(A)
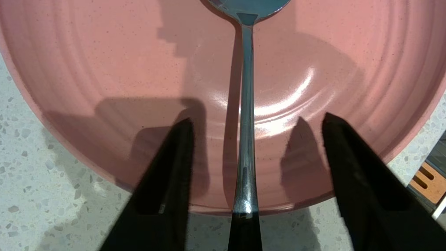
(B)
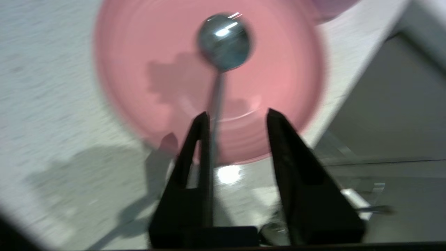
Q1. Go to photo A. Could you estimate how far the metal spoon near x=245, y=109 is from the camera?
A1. Around 12.1 centimetres

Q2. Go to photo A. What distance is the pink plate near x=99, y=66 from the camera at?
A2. Around 13.5 centimetres

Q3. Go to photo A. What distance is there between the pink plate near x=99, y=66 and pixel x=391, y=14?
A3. Around 14.1 centimetres

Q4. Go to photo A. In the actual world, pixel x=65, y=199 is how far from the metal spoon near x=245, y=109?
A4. Around 9.6 centimetres

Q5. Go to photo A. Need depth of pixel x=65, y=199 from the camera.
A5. Around 13.7 centimetres

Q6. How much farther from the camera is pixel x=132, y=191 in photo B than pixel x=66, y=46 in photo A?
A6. 4.7 centimetres

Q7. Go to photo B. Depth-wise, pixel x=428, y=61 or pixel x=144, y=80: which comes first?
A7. Pixel x=144, y=80

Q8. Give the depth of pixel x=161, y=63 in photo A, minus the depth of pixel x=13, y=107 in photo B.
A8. -3.4 centimetres

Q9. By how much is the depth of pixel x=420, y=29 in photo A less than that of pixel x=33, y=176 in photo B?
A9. 3.7 centimetres

